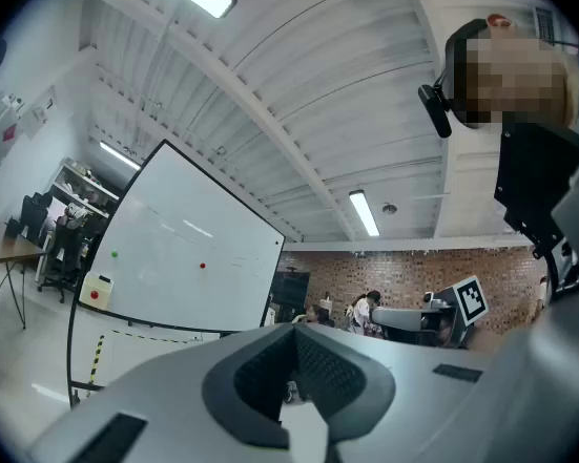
Input: Where along the depth axis is the point at [261, 203], counting from the camera?
Output: 4.11 m
Input: Q: distance between the whiteboard seen at [183, 254] and the point at [191, 147]?
Output: 2.87 m
Input: What distance is the whiteboard seen at [183, 254] from the camera at?
Output: 0.90 m
Input: Measured from the camera, is the point at [368, 272] farther than the point at [431, 172]? True or false?
Output: True
Input: How far into the scene is the point at [151, 300], counting from the camera?
Output: 0.70 m
Input: For my depth test, please say which of the point at [381, 294] and the point at [191, 147] is the farther object.
Output: The point at [381, 294]
Input: What is the Euclidean distance between the point at [151, 300] and the point at [381, 294]?
Output: 3.96 m
Input: Not the pixel distance, the real one: how far is the point at [261, 203] from the point at [301, 286]?
Output: 2.32 m
